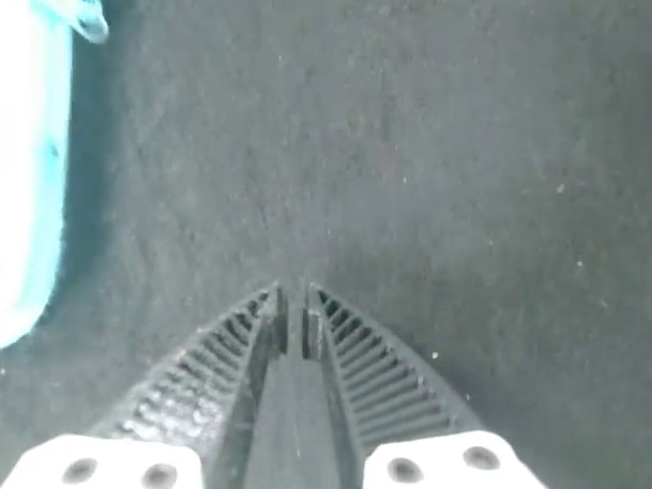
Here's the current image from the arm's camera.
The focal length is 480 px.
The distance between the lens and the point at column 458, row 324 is 5.6 inches.
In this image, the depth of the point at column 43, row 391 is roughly 6.0 inches.
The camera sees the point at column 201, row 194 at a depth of 6.1 inches.
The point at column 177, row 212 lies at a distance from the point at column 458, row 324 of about 3.7 inches.
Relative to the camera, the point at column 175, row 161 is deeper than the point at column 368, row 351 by 2.1 inches.
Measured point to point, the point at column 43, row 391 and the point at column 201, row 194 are 3.1 inches apart.
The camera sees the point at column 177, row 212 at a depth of 6.1 inches.
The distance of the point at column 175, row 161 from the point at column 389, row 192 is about 2.8 inches.
